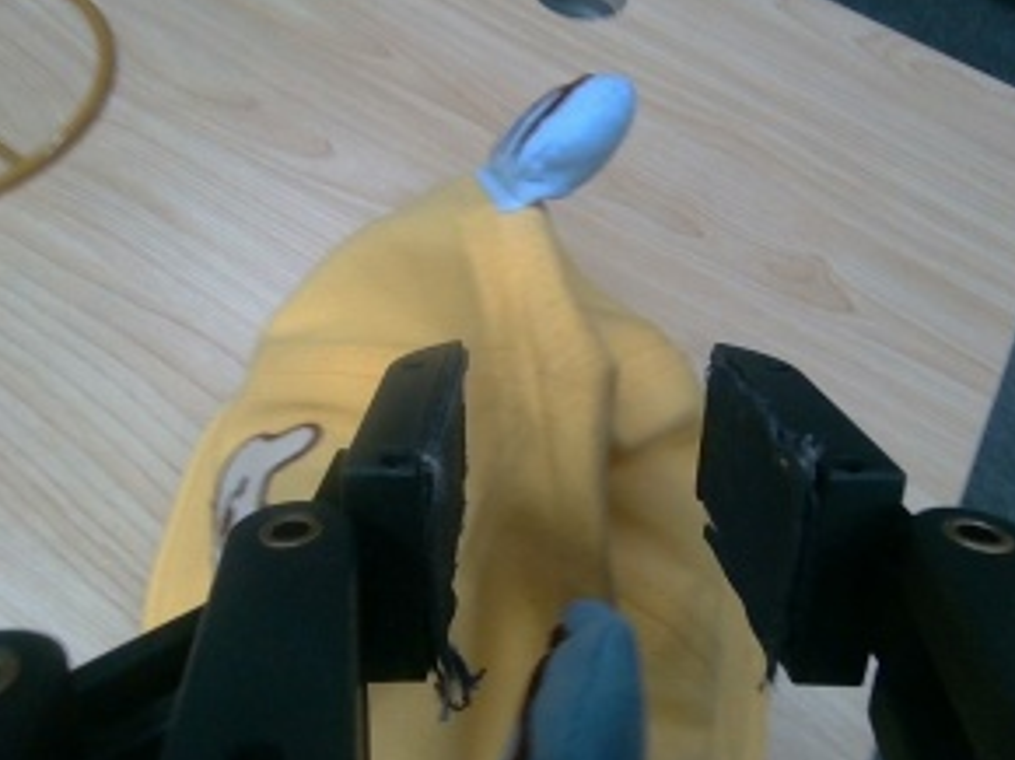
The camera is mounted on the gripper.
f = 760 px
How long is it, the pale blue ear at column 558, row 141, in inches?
1.4 in.
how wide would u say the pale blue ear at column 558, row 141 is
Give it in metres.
0.018 m.
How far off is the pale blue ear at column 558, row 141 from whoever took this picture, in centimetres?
14.7 cm.
